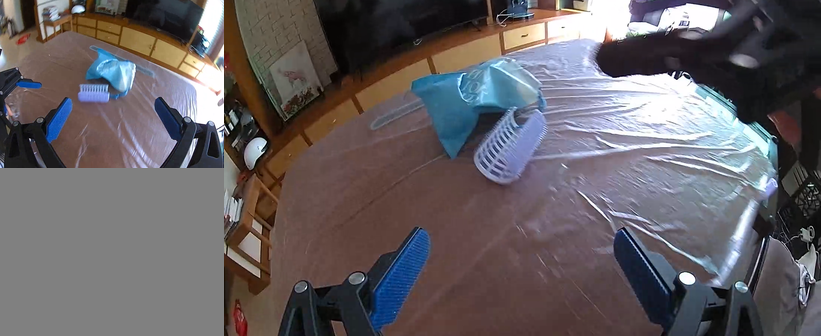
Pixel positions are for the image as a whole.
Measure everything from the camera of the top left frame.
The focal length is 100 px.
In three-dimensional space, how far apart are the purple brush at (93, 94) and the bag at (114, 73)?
7.2 centimeters

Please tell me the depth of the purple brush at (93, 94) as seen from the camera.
21.4 centimeters

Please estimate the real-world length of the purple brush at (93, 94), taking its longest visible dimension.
7.0 centimeters

